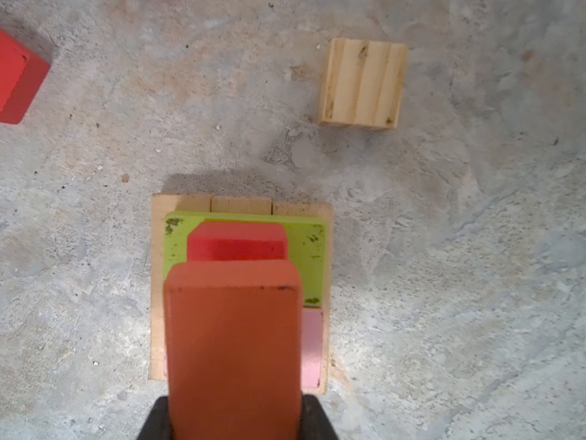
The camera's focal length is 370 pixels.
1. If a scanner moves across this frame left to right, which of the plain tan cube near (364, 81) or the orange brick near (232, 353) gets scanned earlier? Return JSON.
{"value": "the orange brick"}
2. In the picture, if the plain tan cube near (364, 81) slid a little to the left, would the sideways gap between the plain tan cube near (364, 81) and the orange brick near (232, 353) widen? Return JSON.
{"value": "no"}
